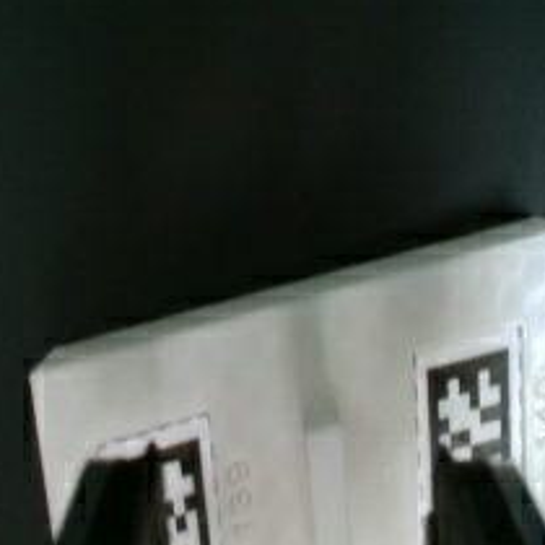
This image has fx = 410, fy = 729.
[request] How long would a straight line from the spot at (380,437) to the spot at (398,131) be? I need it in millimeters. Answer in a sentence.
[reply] distance from the spot at (380,437) to the spot at (398,131) is roughly 41 mm
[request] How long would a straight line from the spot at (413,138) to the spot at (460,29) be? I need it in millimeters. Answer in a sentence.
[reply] distance from the spot at (413,138) to the spot at (460,29) is roughly 18 mm
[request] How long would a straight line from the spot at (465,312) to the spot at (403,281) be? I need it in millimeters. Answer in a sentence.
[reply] distance from the spot at (465,312) to the spot at (403,281) is roughly 15 mm
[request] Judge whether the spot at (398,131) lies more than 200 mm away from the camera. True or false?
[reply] False
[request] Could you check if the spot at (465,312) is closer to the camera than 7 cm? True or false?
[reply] False
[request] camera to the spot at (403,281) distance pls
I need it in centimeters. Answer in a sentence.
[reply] The camera is separated from the spot at (403,281) by 9.2 cm.
